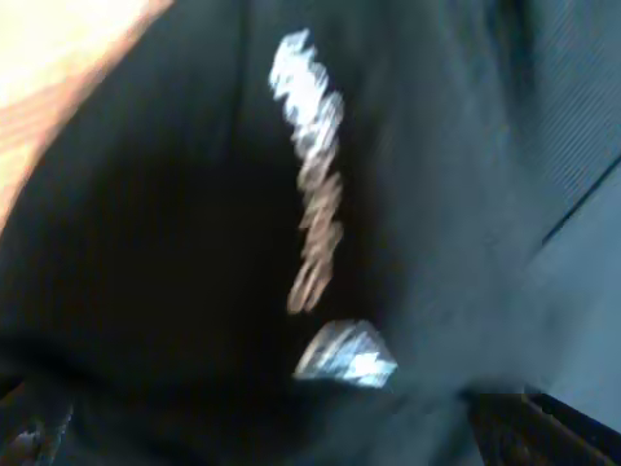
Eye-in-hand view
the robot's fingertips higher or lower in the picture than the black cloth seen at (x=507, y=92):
Lower
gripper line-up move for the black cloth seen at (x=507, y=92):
Right 5.5 cm; up 5.9 cm
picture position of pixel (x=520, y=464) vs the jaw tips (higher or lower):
Lower
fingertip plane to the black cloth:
3.2 cm
